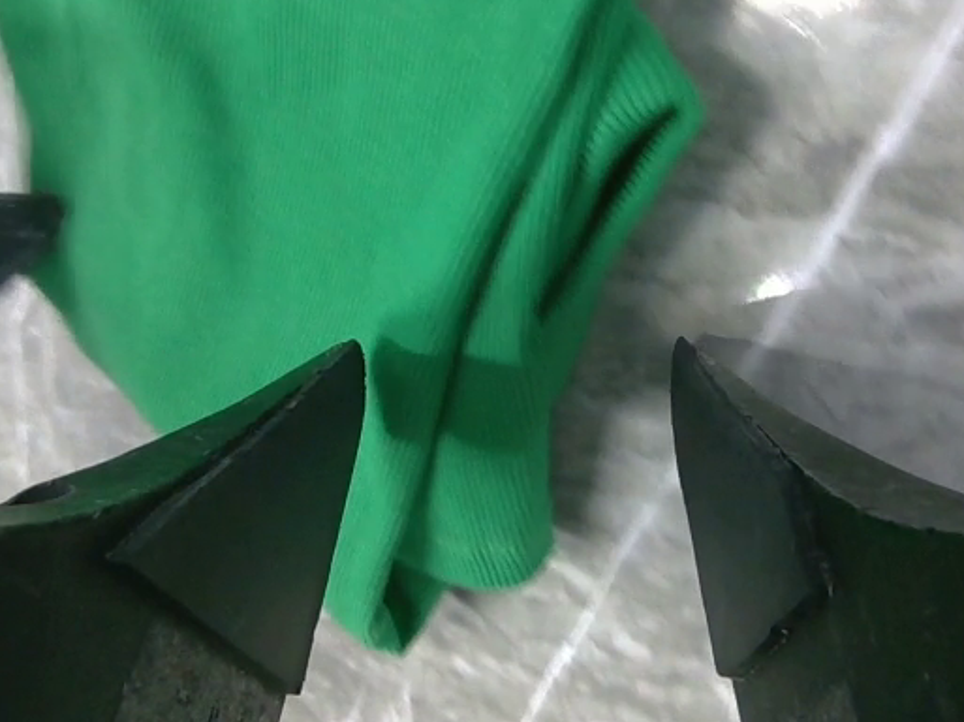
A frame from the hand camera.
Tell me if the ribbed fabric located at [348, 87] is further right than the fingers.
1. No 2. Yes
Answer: 1. No
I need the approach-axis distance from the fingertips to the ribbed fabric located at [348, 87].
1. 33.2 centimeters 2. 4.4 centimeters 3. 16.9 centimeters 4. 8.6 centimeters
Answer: 2. 4.4 centimeters
